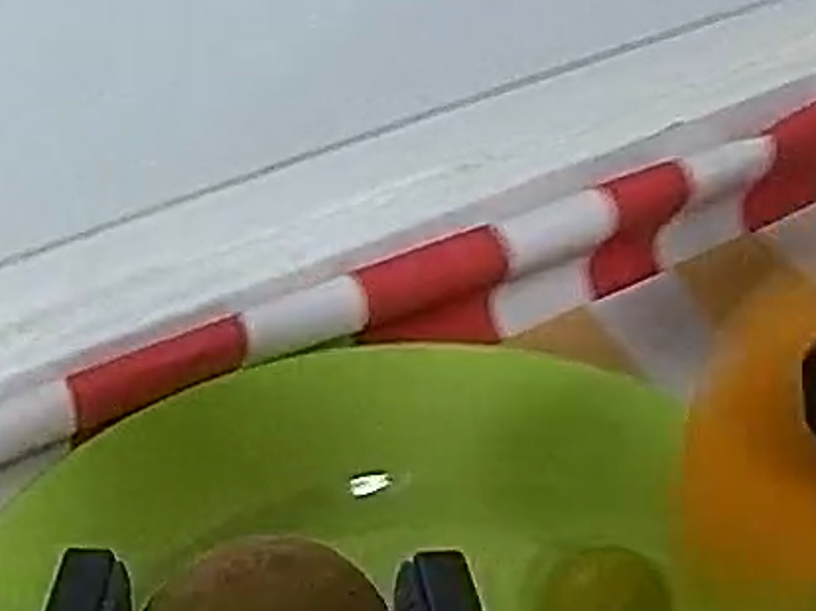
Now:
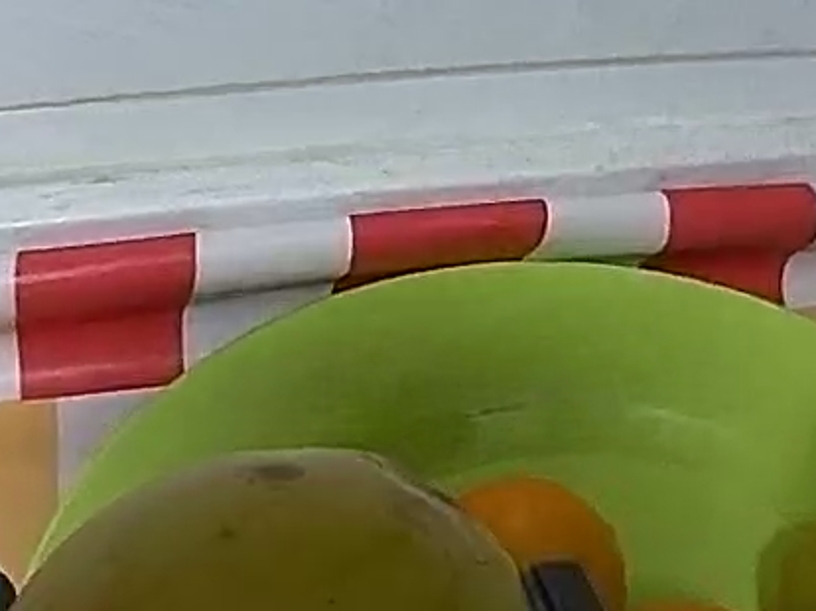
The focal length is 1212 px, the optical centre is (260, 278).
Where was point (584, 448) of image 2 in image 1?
[336, 530]
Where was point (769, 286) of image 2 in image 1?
[481, 325]
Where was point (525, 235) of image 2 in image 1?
[229, 351]
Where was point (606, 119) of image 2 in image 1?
[281, 221]
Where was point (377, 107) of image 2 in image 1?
[67, 269]
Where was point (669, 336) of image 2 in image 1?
[391, 404]
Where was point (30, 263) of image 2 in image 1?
out of view
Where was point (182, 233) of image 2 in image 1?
out of view
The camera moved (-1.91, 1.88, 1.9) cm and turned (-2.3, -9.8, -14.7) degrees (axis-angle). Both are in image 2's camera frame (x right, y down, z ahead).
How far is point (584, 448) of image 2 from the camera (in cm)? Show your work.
In image 1: (336, 530)
Lens distortion: too large to triangulate
Estimated depth ≈ 24.8 cm
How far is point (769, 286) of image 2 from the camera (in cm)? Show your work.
In image 1: (481, 325)
Lens distortion: too large to triangulate
Estimated depth ≈ 28.4 cm
